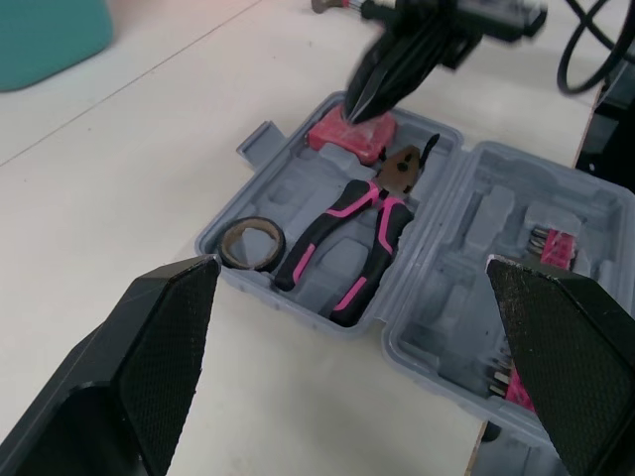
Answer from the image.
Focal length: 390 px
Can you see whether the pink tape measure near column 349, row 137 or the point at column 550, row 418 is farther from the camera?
The pink tape measure near column 349, row 137 is further.

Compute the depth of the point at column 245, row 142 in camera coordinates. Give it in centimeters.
It's about 28.4 cm away.

